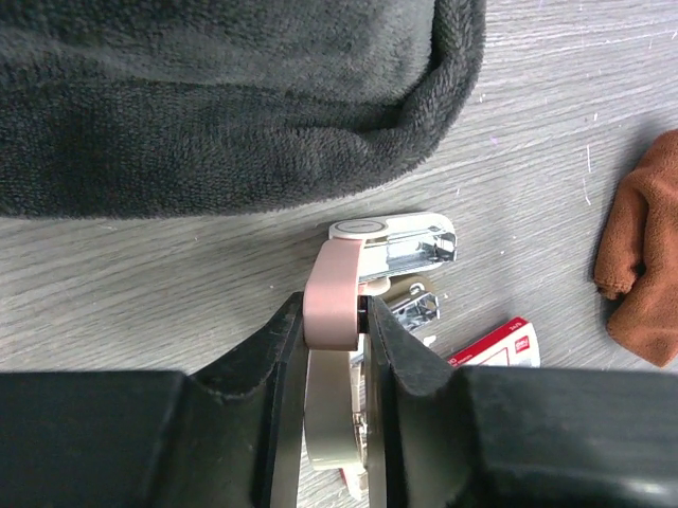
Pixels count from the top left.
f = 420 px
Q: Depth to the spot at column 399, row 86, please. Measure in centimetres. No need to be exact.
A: 11
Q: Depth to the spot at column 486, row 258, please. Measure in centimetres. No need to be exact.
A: 23
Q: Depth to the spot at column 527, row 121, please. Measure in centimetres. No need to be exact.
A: 22
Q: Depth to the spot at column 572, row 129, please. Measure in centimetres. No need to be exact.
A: 24
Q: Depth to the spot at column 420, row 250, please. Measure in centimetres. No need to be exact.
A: 18
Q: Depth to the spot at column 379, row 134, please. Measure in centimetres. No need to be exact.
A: 12
